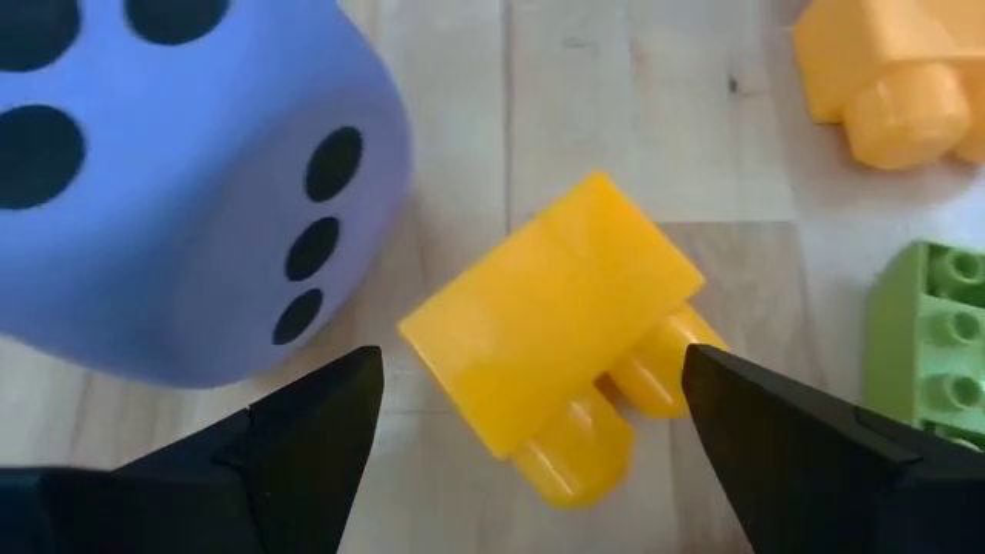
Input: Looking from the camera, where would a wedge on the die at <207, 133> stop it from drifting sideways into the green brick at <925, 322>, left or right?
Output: right
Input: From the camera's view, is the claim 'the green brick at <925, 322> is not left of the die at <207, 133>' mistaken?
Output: no
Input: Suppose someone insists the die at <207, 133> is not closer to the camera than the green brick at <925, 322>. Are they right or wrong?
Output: wrong
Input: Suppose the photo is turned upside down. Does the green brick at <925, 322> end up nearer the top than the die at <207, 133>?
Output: yes
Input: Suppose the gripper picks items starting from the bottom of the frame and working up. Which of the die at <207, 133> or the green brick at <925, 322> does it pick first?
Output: the green brick
